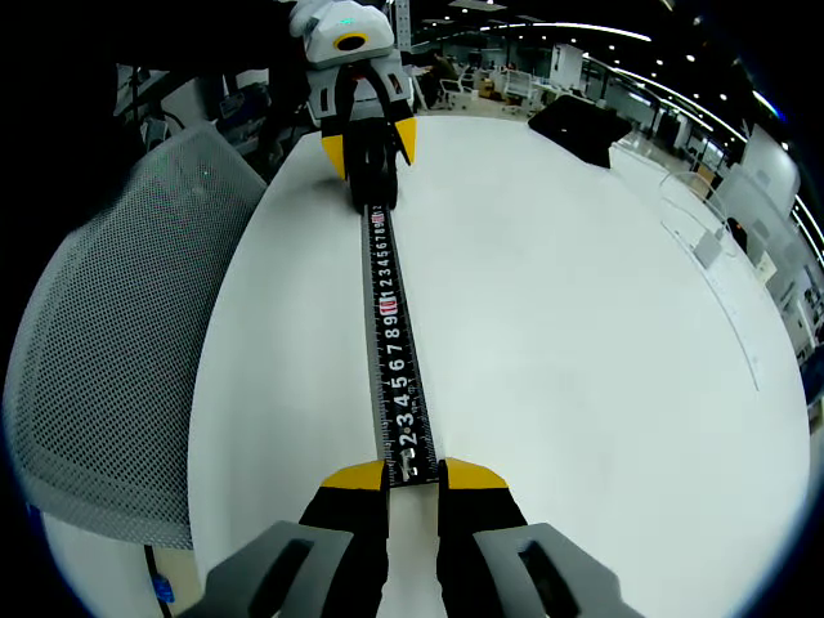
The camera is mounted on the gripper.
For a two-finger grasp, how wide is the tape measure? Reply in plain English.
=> Maybe 0.023 m.
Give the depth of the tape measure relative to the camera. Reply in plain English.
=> Maybe 0.138 m.
